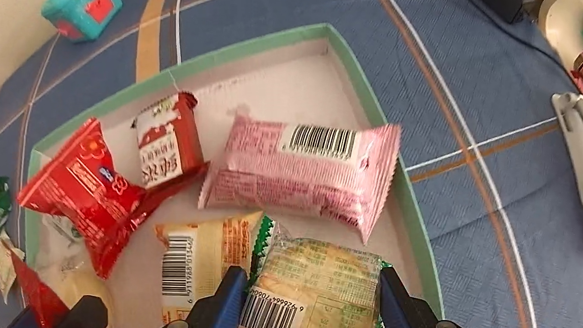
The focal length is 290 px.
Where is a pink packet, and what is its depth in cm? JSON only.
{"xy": [322, 172], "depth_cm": 13.8}
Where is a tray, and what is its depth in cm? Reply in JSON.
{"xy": [301, 75], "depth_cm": 19.8}
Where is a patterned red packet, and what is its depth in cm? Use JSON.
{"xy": [169, 147], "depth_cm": 16.2}
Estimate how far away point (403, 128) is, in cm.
18.4
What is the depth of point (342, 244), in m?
0.166
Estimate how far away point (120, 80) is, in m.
0.212
